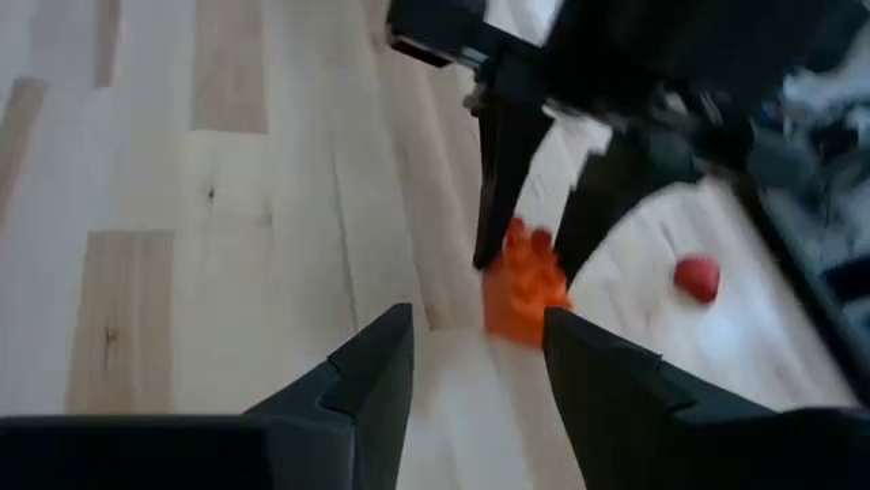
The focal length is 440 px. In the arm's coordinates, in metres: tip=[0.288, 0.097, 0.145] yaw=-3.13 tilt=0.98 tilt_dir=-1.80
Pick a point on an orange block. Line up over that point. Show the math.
Orange block: pixel (524, 276)
Going straight down, the gripper lands at: (364, 432)
Gap right in the picture ≈ 0.047 m
Gap up in the picture ≈ 0.051 m
Picture right, in the arm's axes = (cos(yaw), sin(yaw)) = (cos(-3.13), sin(-3.13)) = (-1.000, -0.012)
Picture up, in the arm's axes = (-sin(yaw), cos(yaw)) = (0.012, -1.000)
Move = gap right * picture right + gap up * picture up = 0.047 * (-1.000, -0.012) + 0.051 * (0.012, -1.000) = (-0.046, -0.052) m
Goal = tip + move = (0.288, 0.097) + (-0.046, -0.052) = (0.242, 0.045) m
Length of the move = sqrt((-0.046)^2 + (-0.052)^2) = 0.069 m
Lined up before the move (within 0.02 m)? 0.069 >= 0.02, so no
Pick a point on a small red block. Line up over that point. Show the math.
Small red block: pixel (696, 272)
Going straight down, the gripper lands at: (364, 432)
Gap right in the picture ≈ 0.268 m
Gap up in the picture ≈ 0.142 m
Picture right, in the arm's axes = (cos(yaw), sin(yaw)) = (cos(-3.13), sin(-3.13)) = (-1.000, -0.012)
Picture up, in the arm's axes = (-sin(yaw), cos(yaw)) = (0.012, -1.000)
Move = gap right * picture right + gap up * picture up = 0.268 * (-1.000, -0.012) + 0.142 * (0.012, -1.000) = (-0.266, -0.145) m
Goal = tip + move = (0.288, 0.097) + (-0.266, -0.145) = (0.022, -0.048) m
Length of the move = sqrt((-0.266)^2 + (-0.145)^2) = 0.303 m
Lined up before the move (within 0.02 m)? 0.303 >= 0.02, so no
